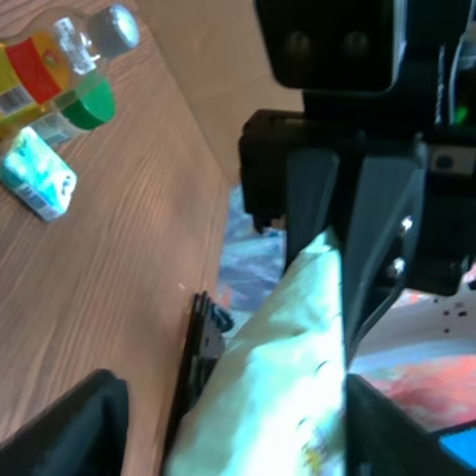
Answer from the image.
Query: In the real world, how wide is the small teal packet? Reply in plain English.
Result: Roughly 50 millimetres.
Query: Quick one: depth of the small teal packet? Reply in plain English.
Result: Roughly 364 millimetres.
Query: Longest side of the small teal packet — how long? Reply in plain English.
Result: Around 77 millimetres long.
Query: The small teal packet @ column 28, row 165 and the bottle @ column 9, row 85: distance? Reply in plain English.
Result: Around 72 millimetres, point to point.
